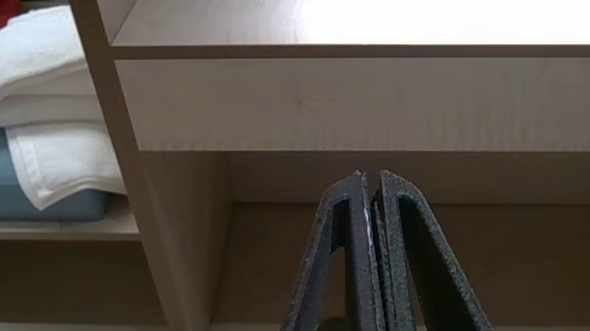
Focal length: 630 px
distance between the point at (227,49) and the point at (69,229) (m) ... 0.45
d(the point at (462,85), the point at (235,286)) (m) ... 0.83
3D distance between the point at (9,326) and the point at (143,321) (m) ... 0.28
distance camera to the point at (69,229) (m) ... 1.04
